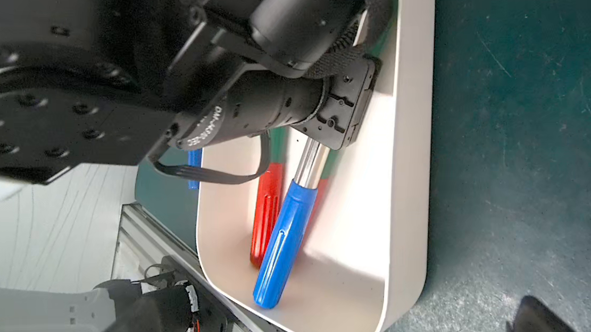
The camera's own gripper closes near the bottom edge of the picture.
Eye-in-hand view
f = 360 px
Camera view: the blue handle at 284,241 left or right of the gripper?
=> Left
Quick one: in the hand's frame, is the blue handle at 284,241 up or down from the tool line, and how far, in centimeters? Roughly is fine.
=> Down by 16 centimeters
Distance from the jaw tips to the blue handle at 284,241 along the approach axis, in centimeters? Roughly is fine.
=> 19 centimeters
